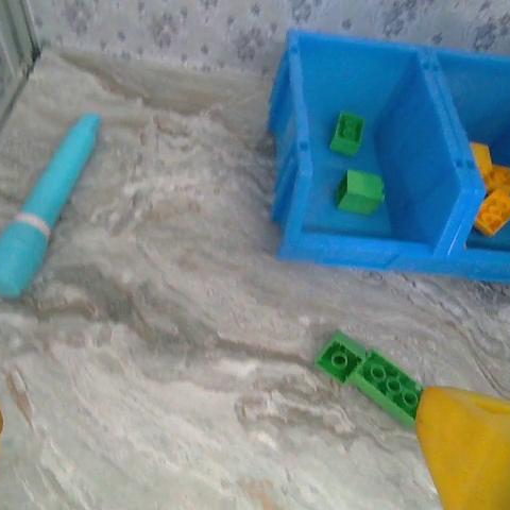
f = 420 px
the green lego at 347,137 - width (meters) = 0.033
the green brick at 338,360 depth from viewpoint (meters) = 0.371
